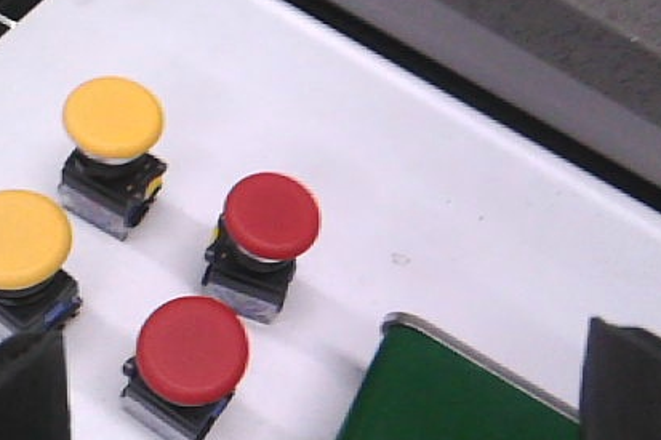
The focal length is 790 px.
Suppose the red button at 192,343 gets bumped rightward in the photo. Does that move it toward the centre?
A: yes
B: no
A
Someone who gets it wrong says the yellow button at 12,236 is on which side of the gripper in the camera view, right or left?
A: right
B: left
A
Is more or less of the red button at 192,343 found on the photo's right half than on its left half?
A: more
B: less
B
